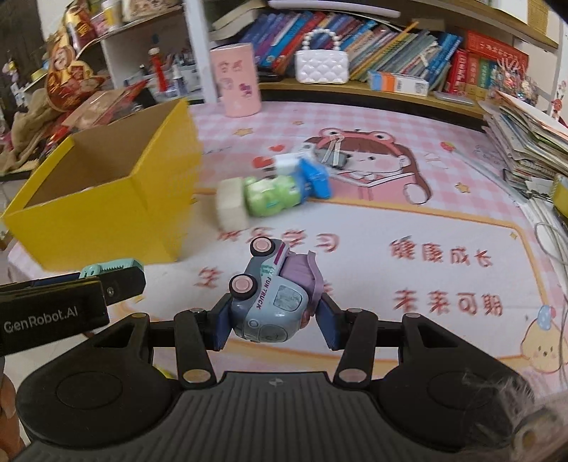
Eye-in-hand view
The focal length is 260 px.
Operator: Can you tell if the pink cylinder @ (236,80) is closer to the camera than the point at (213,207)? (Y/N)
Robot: N
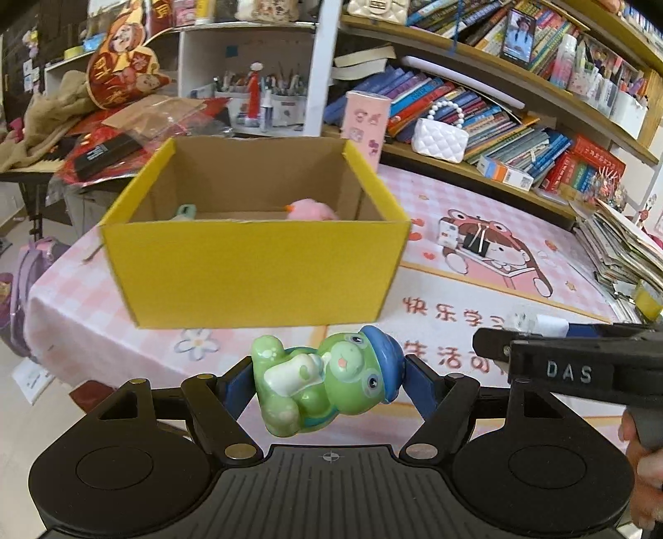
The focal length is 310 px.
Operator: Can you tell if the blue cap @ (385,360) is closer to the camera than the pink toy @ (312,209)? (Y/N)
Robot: Y
